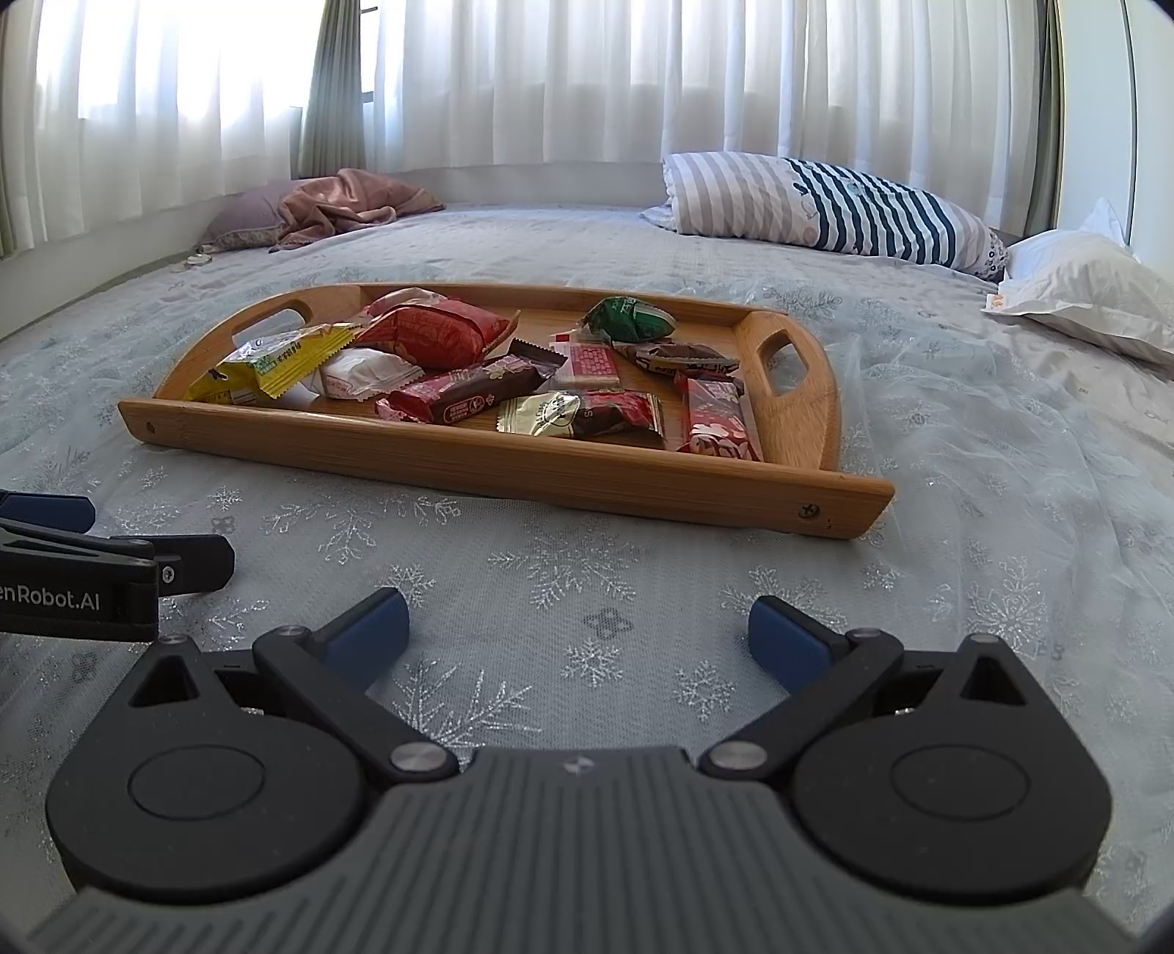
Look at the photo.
Prompt: Could a parallel gripper set to 0.06 m close around the green snack packet at (621, 319)?
A) No B) Yes
Response: B)

Prompt: Could you tell me how long the green snack packet at (621, 319) is in the real world?
A) 0.081 m B) 0.117 m C) 0.056 m
Response: C)

